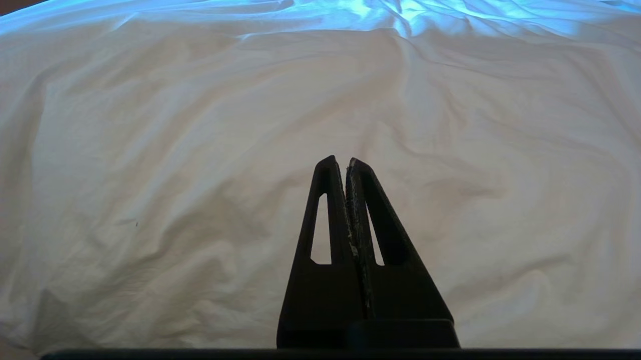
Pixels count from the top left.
point (542, 281) depth (from camera) ... 23.2 centimetres
point (238, 240) distance to camera ... 26.3 centimetres
estimated depth of point (411, 167) ... 28.4 centimetres
